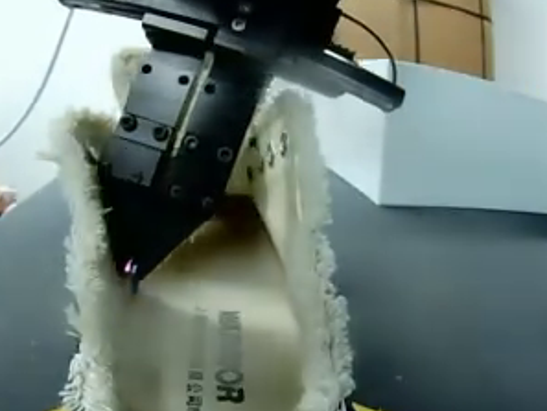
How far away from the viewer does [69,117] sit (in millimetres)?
123

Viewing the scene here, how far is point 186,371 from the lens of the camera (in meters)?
0.116

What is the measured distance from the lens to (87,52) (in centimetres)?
137.0

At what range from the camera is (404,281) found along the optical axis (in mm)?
231

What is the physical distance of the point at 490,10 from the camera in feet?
4.493

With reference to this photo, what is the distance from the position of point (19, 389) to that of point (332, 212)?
0.284 meters

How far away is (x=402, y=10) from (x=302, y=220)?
1533mm

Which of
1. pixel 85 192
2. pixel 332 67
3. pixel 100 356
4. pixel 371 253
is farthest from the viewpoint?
pixel 371 253

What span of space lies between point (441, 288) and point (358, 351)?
0.090m

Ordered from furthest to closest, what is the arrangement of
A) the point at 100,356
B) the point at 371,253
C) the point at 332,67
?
the point at 371,253, the point at 332,67, the point at 100,356

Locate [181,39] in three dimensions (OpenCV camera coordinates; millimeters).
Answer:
(-29, -58, 123)

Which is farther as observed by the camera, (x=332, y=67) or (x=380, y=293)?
(x=380, y=293)

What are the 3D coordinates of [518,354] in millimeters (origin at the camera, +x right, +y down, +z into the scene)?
(129, 68, 161)

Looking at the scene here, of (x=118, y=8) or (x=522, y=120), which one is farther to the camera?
(x=522, y=120)

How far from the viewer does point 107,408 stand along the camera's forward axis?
0.244 ft

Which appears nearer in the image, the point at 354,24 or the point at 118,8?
the point at 118,8

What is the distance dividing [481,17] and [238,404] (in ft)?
5.946

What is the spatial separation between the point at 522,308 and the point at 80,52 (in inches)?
64.40

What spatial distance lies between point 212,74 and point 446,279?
0.633 ft

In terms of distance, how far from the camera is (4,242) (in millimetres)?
266

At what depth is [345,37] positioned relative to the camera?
1.347 meters

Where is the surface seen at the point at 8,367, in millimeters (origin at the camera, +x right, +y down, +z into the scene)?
(-117, 68, 132)

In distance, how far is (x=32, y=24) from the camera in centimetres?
128.0
